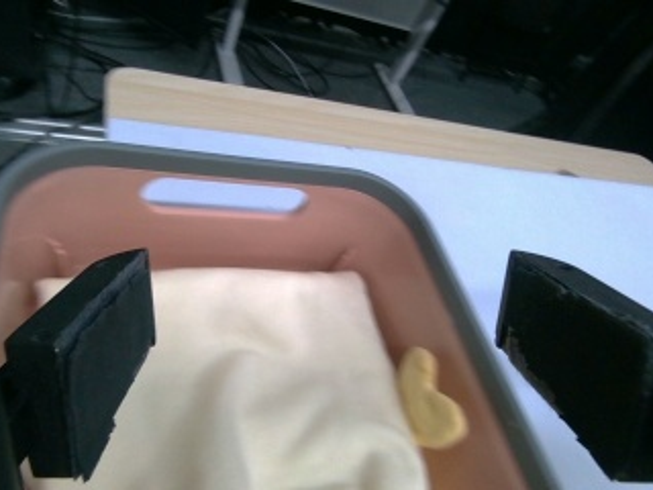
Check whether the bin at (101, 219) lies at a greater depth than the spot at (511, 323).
Yes
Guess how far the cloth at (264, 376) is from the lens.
Approximately 209 mm.
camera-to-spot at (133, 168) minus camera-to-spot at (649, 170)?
Something like -523 mm.
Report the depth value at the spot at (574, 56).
Around 2445 mm.
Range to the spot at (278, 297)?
About 236 mm.
